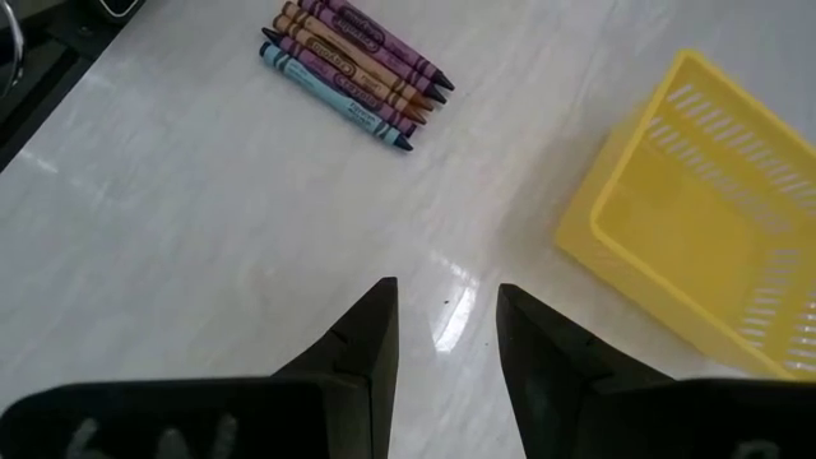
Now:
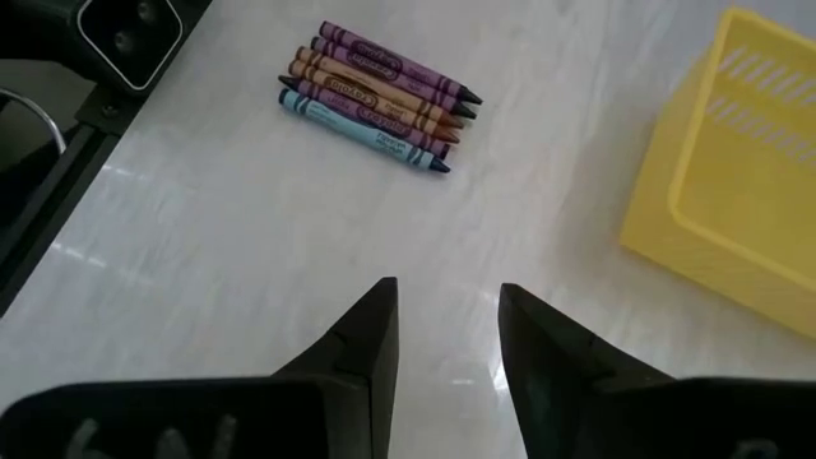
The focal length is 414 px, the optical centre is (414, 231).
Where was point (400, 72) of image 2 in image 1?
[382, 45]
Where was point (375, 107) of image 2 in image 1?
[352, 77]
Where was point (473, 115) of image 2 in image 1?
[444, 100]
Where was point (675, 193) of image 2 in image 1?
[599, 207]
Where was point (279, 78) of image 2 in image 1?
[263, 30]
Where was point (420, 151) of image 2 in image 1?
[387, 126]
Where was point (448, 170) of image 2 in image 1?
[411, 148]
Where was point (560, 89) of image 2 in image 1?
[530, 89]
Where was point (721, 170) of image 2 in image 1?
[655, 189]
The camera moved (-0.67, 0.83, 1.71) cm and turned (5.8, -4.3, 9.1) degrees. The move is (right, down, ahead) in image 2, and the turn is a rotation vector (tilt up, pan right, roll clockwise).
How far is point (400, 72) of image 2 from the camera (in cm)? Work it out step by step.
Same point in image 1: (382, 45)
Lens distortion: small
With the camera's turn undone = (382, 45) rotated by (-5.8, 4.3, -9.1) degrees = (389, 99)
Shift in y = 99 − 72 = 27 px
Pixels from centre = 99 − 231 = -132 px
Depth = (focal length × move down − pixels from centre × move ahead) ÷ shift = (414 × 0.83 − (-132) × 1.71) ÷ 27 = (343.62 − (-225.72)) ÷ 27 = 569.34 ÷ 27 = 21.1 cm
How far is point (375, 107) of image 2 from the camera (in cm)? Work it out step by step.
Same point in image 1: (352, 77)
Lens distortion: small
With the camera's turn undone = (352, 77) rotated by (-5.8, 4.3, -9.1) degrees = (365, 133)
Shift in y = 133 − 107 = 26 px
Pixels from centre = 133 − 231 = -98 px
Depth = (focal length × move down − pixels from centre × move ahead) ÷ shift = (414 × 0.83 − (-98) × 1.71) ÷ 26 = (343.62 − (-167.58)) ÷ 26 = 511.2 ÷ 26 = 19.7 cm
